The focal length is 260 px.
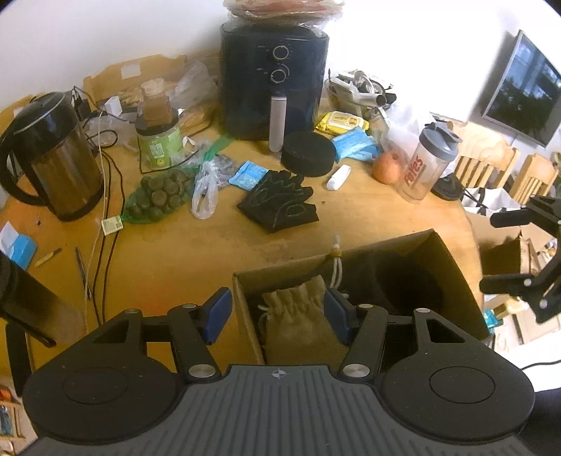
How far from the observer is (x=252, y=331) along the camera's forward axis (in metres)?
0.225

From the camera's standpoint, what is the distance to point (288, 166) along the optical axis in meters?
0.571

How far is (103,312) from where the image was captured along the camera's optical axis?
352mm

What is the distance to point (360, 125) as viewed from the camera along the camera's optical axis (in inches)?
25.37

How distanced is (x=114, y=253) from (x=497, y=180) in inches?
47.63

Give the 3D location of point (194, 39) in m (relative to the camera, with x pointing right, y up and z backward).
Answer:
(-0.278, 0.639, -0.650)

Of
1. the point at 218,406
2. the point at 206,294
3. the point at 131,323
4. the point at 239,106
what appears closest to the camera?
the point at 218,406

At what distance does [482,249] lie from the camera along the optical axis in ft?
2.198

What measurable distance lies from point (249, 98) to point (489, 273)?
84.9 centimetres

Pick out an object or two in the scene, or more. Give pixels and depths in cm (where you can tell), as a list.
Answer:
- shaker bottle (424, 161): 46.6 cm
- black disc (309, 158): 54.2 cm
- round fruit (385, 168): 55.2 cm
- green jar (160, 140): 47.8 cm
- open cardboard box (450, 276): 27.5 cm
- kettle (52, 161)

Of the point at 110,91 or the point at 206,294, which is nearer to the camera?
the point at 206,294

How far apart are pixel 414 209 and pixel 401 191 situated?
5.3 centimetres

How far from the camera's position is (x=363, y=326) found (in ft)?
0.284

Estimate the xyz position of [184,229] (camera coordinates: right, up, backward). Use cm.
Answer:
(-17.3, 0.8, -46.1)

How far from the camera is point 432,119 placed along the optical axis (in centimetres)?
58.2

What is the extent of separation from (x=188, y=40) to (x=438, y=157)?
815mm

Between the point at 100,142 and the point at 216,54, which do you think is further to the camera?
the point at 216,54

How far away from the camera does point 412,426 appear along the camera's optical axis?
39 mm
